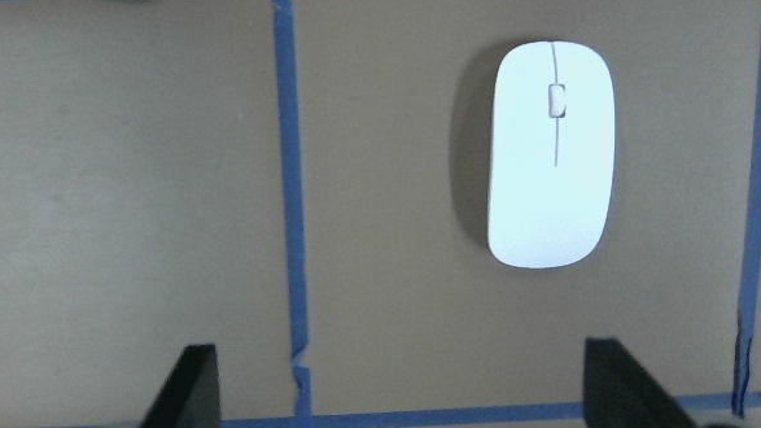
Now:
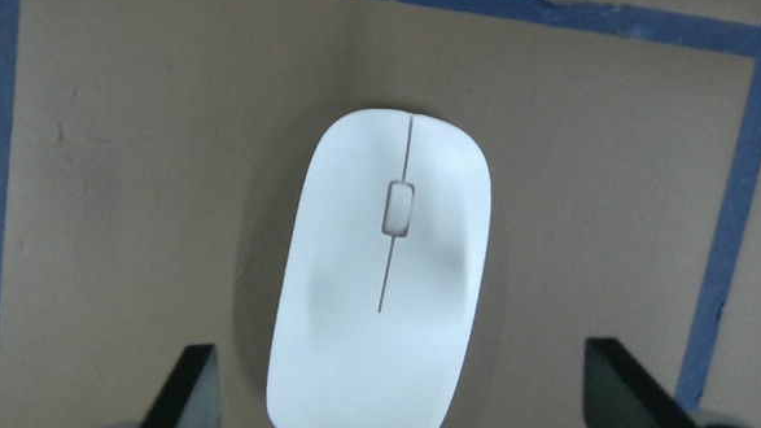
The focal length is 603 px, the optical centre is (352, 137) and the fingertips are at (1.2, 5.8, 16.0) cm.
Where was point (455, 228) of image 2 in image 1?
[594, 107]
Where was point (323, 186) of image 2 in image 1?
[507, 95]
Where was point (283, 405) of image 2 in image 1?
[502, 242]
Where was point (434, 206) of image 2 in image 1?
[579, 95]
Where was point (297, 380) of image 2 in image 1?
[509, 223]
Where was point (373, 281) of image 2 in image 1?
[549, 148]
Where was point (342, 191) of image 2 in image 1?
[520, 96]
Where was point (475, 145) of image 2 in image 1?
[595, 54]
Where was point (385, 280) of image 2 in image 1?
[556, 146]
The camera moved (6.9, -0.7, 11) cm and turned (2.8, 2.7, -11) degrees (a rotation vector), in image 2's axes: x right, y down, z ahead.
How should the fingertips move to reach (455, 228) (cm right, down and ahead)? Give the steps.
Same point in image 1: (594, 107)
Lens distortion: small
Corrected for the turn = (594, 107) rotated by (-2.8, -2.7, 11) degrees = (560, 180)
Parallax in x = 560 − 455 = 105 px
Pixels from centre = 560 − 352 = 208 px
Depth = (focal length × move right − pixels from centre × move ahead) ÷ parallax = (603 × 6.9 − 208 × 11) ÷ 105 = (4160.7 − 2288) ÷ 105 = 1872.7 ÷ 105 = 17.8 cm
Right of the camera = (x − centre x) × depth ÷ focal length = (455 − 352) × 17.8 ÷ 603 = 3.0 cm
Down from the camera = (y − centre y) × depth ÷ focal length = (228 − 137) × 17.8 ÷ 603 = 2.7 cm
Offset = (right, down, depth) − fingertips = (3.0, 2.7, 17.8) − (1.2, 5.8, 16.0) = (1.8, -3.1, 1.8) cm
Would the fingertips close on that exact spot? no
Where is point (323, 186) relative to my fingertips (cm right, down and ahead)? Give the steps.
Same point in image 1: (507, 95)
Lens distortion: small
Corrected for the turn = (507, 95) rotated by (-2.8, -2.7, 11) degrees = (479, 152)
Parallax in x = 479 − 323 = 156 px
Pixels from centre = 479 − 352 = 127 px
Depth = (focal length × move right − pixels from centre × move ahead) ÷ parallax = (603 × 6.9 − 127 × 11) ÷ 156 = (4160.7 − 1397) ÷ 156 = 2763.7 ÷ 156 = 17.7 cm
Right of the camera = (x − centre x) × depth ÷ focal length = (323 − 352) × 17.7 ÷ 603 = -0.9 cm
Down from the camera = (y − centre y) × depth ÷ focal length = (186 − 137) × 17.7 ÷ 603 = 1.4 cm
Offset = (right, down, depth) − fingertips = (-0.9, 1.4, 17.7) − (1.2, 5.8, 16.0) = (-2.1, -4.4, 1.7) cm
Would the fingertips close on that exact spot? no
